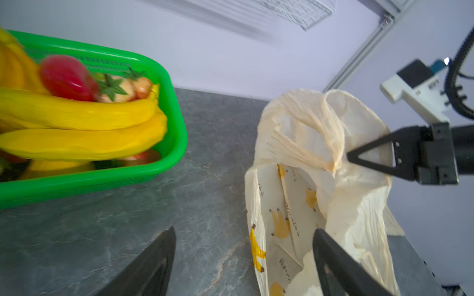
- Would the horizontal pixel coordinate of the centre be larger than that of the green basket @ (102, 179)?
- yes
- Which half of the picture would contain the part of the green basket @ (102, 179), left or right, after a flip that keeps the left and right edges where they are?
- left
